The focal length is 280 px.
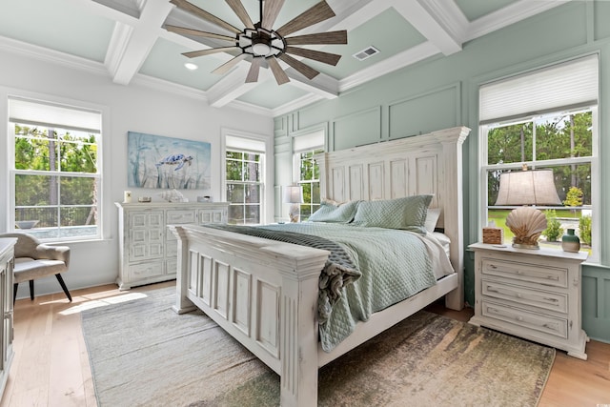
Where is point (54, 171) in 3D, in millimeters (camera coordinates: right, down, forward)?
(-3178, -412, 3545)

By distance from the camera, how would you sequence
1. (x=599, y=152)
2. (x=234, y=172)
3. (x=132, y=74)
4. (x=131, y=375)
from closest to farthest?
(x=131, y=375), (x=599, y=152), (x=132, y=74), (x=234, y=172)

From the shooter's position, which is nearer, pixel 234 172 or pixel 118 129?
pixel 118 129

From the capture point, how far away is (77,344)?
2154 millimetres

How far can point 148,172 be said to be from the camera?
4.14 m

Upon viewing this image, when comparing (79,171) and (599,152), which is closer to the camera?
(599,152)

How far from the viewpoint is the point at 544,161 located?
8.44ft

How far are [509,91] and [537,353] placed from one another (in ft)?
7.71

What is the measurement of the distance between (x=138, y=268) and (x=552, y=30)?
16.8 ft

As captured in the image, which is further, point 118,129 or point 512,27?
point 118,129

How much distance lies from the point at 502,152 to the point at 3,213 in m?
5.51

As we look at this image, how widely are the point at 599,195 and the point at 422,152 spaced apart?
1.50m

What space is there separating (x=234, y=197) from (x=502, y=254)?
164 inches

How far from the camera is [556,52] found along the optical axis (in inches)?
96.7

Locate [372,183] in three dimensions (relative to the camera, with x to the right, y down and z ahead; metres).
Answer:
(0.90, -0.27, 3.74)

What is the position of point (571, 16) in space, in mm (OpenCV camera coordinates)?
(2284, -1602, 2393)

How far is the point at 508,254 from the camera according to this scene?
7.53 ft

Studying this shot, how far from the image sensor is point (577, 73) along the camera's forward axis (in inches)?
94.3

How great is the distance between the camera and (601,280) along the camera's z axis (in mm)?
2248

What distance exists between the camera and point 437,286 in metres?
2.47

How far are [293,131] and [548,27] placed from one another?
143 inches

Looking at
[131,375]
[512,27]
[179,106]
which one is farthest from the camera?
[179,106]

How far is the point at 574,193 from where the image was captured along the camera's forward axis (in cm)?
243
